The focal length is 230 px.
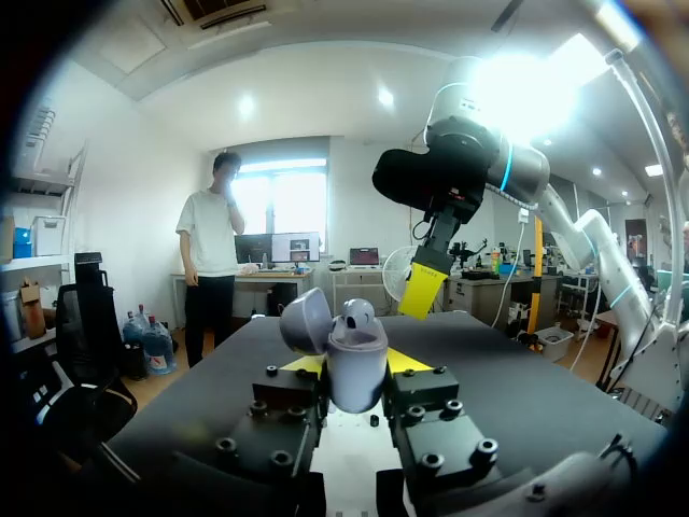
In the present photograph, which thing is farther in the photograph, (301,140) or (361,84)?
(301,140)

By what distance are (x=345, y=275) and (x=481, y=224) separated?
6.911 ft

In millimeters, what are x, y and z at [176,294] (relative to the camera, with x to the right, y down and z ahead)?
(-2228, 387, 2163)

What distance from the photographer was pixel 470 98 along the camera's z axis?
17.8 cm

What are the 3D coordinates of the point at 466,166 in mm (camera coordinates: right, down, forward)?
(109, -94, 186)

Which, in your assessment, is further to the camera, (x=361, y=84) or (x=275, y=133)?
(x=275, y=133)

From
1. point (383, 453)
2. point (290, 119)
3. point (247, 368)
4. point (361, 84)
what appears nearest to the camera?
point (383, 453)

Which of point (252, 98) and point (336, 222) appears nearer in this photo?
point (252, 98)

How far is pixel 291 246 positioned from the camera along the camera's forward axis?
2584 mm

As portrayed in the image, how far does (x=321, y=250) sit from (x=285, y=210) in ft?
2.507

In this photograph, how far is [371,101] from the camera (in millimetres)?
2064

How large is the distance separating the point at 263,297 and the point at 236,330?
58.1cm

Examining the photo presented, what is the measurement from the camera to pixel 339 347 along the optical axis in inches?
3.45

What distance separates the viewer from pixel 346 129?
2.610m

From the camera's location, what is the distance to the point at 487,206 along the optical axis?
9.405ft

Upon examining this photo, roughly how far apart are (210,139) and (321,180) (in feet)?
5.785

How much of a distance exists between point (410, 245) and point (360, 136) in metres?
1.659

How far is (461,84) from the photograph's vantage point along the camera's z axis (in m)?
0.188

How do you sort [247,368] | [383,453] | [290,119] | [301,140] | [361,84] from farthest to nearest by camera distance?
[301,140] > [290,119] > [361,84] > [247,368] > [383,453]

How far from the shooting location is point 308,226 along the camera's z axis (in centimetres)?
298.4

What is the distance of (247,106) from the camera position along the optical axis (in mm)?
1875

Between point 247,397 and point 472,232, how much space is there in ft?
10.711

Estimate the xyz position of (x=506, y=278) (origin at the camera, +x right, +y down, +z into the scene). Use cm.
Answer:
(119.2, 11.7, 149.3)
